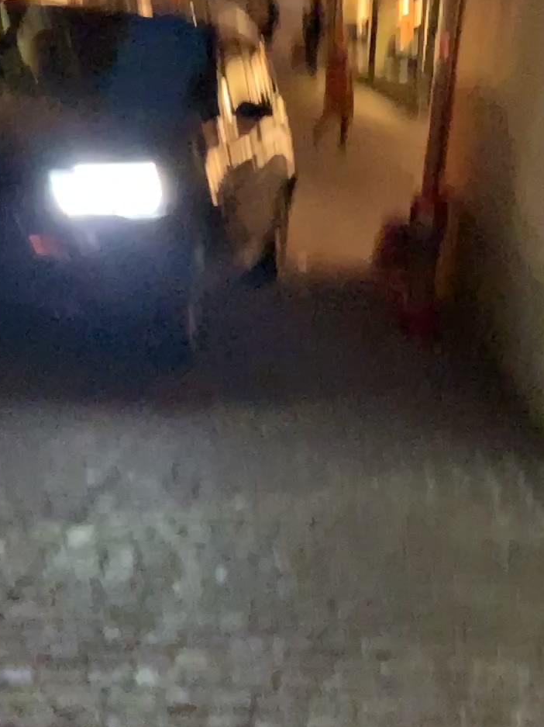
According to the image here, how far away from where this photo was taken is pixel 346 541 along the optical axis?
369cm

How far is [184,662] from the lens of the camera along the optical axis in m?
2.89

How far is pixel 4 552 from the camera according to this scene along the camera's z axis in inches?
141

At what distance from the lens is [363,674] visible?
280 centimetres

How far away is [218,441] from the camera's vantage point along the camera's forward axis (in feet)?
15.7

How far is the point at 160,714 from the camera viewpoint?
2.63 meters
